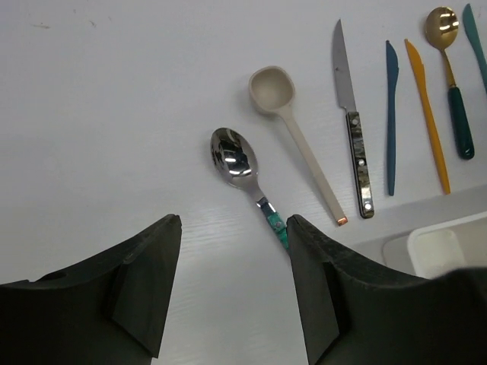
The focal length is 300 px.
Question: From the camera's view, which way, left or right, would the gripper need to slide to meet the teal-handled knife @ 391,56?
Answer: right

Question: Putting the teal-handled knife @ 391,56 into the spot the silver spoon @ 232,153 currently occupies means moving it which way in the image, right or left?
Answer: left

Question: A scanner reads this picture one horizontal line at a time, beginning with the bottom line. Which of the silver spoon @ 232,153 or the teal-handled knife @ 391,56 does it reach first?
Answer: the silver spoon

